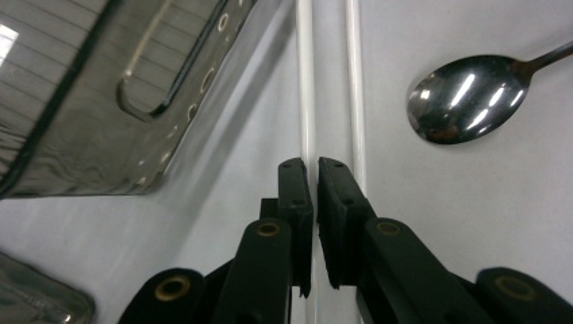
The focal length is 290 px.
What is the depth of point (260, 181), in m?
0.14
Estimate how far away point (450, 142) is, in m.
0.14
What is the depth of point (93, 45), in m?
0.07
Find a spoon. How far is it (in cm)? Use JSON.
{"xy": [468, 97], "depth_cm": 13.3}
